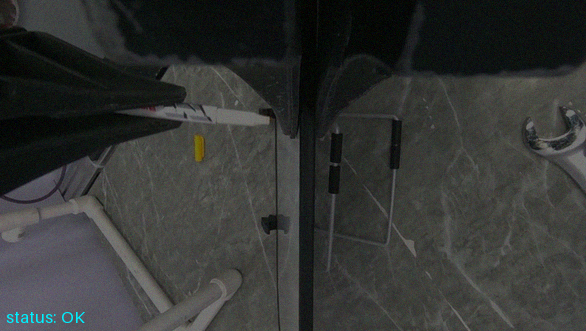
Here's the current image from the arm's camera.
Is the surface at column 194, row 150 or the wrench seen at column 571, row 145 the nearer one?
The wrench seen at column 571, row 145.
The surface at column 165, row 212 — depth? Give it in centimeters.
Roughly 58.6 cm.
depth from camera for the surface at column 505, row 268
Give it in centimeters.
Roughly 32.4 cm.
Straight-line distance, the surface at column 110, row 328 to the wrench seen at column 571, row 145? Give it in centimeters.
Roughly 83.9 cm.
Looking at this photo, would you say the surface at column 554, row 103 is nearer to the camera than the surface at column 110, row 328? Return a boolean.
True
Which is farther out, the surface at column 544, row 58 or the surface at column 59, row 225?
The surface at column 59, row 225.
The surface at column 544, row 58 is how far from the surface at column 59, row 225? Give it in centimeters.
Roughly 91.2 cm.
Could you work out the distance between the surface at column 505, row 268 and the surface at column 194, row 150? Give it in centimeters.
Roughly 44.2 cm.
